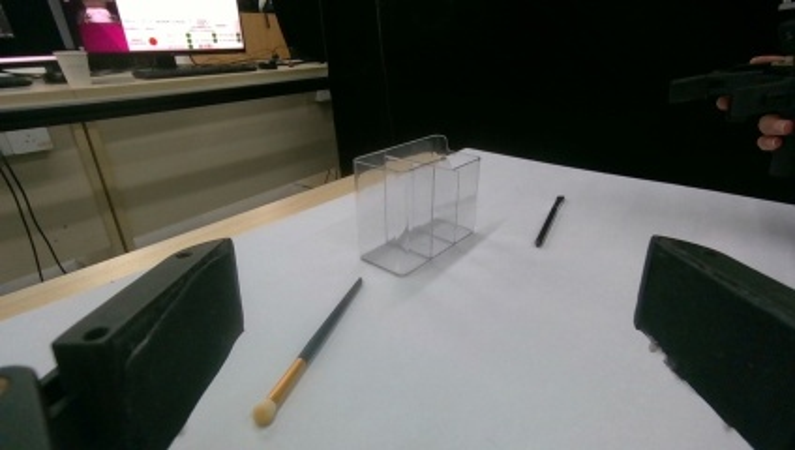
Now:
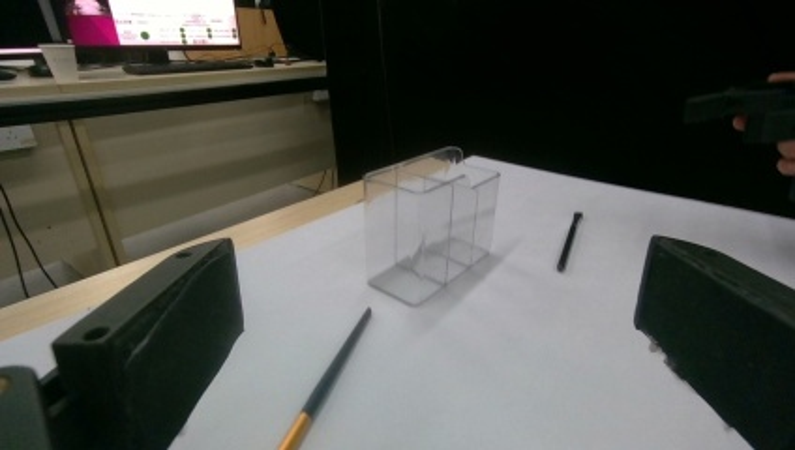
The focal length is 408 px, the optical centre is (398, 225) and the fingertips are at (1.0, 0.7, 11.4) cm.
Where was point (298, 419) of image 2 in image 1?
[295, 363]
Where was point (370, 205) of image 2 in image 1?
[360, 185]
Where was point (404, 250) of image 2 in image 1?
[393, 228]
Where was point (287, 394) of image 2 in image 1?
[281, 359]
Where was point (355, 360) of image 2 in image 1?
[347, 319]
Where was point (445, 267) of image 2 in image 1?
[430, 243]
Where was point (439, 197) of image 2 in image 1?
[422, 178]
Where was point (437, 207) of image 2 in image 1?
[420, 187]
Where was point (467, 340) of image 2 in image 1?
[449, 304]
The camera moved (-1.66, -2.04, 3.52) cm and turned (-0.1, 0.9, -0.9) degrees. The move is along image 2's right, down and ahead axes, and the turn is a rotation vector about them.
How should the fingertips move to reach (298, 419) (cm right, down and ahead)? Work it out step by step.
In image 1: (295, 363)
Lens distortion: small
Without the rotation = (295, 363) rotated by (0.1, -0.9, 0.9) degrees = (286, 361)
Parallax in y = 361 - 419 = -58 px
Pixels from centre = 361 - 225 = 136 px
Depth = (focal length × move down - pixels from centre × move ahead) / parallax = (408 × (-2.04) - 136 × 3.52) / (-58) = (-832.32 - 478.72) / (-58) = -1311.04 / (-58) = 22.6 cm
Right of the camera = (x - centre x) × depth / focal length = (298 - 398) × 22.6 / 408 = -5.5 cm
Down from the camera = (y - centre y) × depth / focal length = (419 - 225) × 22.6 / 408 = 10.7 cm
Offset = (right, down, depth) - fingertips = (-5.5, 10.7, 22.6) - (1.0, 0.7, 11.4) = (-6.5, 10.0, 11.2) cm
Between the fingers? no
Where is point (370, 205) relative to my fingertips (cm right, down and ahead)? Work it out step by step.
In image 1: (360, 185)
Lens distortion: small
Without the rotation = (360, 185) rotated by (0.1, -0.9, 0.9) degrees = (354, 184)
Parallax in y = 184 - 205 = -21 px
Pixels from centre = 184 - 225 = -41 px
Depth = (focal length × move down - pixels from centre × move ahead) / parallax = (408 × (-2.04) - (-41) × 3.52) / (-21) = (-832.32 - (-144.32)) / (-21) = -688 / (-21) = 32.8 cm
Right of the camera = (x - centre x) × depth / focal length = (370 - 398) × 32.8 / 408 = -2.3 cm
Down from the camera = (y - centre y) × depth / focal length = (205 - 225) × 32.8 / 408 = -1.6 cm
Offset = (right, down, depth) - fingertips = (-2.3, -1.6, 32.8) - (1.0, 0.7, 11.4) = (-3.3, -2.3, 21.4) cm
Between the fingers? no
